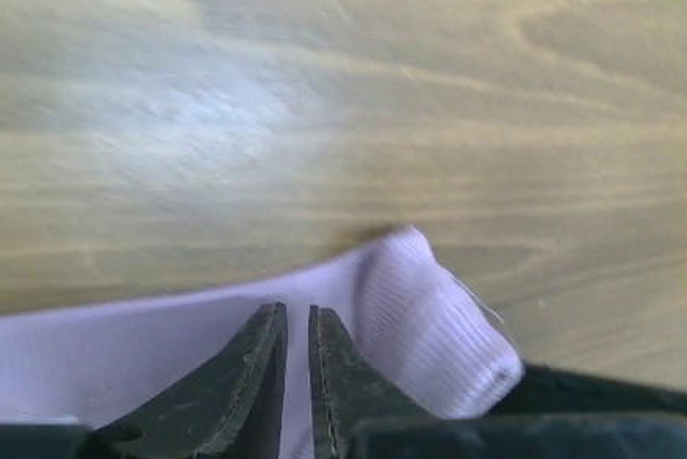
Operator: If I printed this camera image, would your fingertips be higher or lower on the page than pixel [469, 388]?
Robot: higher
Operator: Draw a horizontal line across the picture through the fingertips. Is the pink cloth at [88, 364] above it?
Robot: no
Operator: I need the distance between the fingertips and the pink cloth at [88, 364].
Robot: 1.9 in
